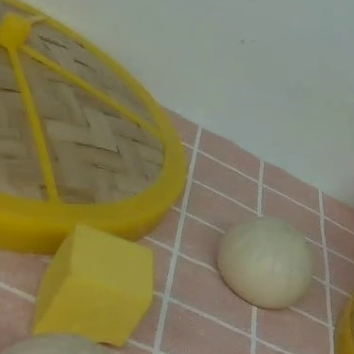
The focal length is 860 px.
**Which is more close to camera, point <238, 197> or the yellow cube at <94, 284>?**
The yellow cube at <94, 284>.

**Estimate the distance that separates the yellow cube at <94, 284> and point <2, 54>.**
15.1cm.

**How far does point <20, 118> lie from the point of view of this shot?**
42.4cm.

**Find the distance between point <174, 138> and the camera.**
51.1cm.

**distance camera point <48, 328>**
36.5cm.

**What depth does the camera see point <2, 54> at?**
45.0cm.

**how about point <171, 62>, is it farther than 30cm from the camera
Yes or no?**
Yes.

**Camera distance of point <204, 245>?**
48.4cm.

